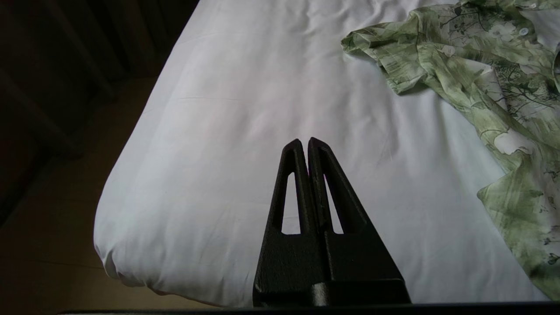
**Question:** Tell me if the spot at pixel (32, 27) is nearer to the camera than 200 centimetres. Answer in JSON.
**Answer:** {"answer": true}

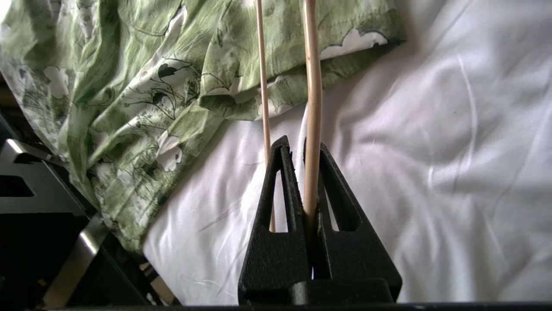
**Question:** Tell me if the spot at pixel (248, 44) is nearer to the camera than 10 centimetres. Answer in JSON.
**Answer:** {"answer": false}

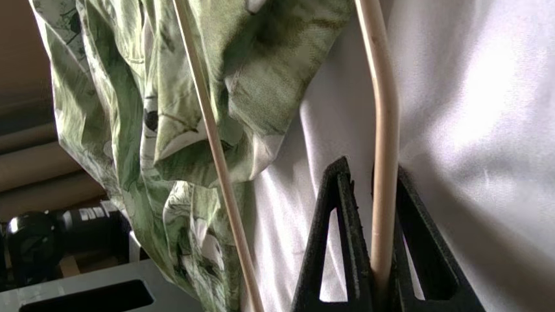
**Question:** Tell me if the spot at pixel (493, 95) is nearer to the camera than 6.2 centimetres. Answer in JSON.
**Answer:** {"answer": false}

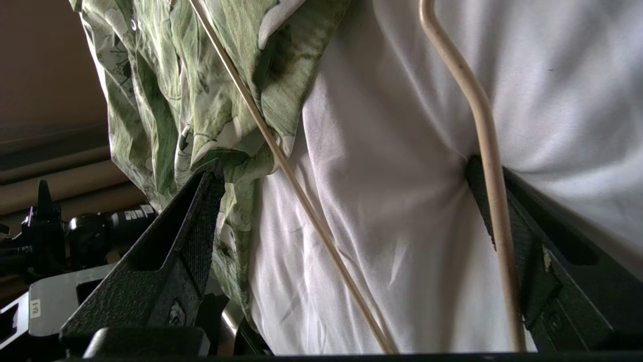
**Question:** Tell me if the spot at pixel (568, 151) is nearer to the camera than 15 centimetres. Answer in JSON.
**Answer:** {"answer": true}

